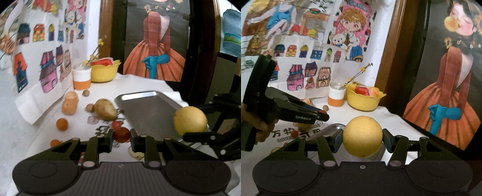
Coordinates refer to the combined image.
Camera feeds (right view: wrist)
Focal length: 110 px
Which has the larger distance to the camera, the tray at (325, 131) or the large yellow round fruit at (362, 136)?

The tray

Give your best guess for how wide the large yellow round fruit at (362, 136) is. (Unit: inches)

1.8 in

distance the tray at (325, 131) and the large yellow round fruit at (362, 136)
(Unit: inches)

10.7 in

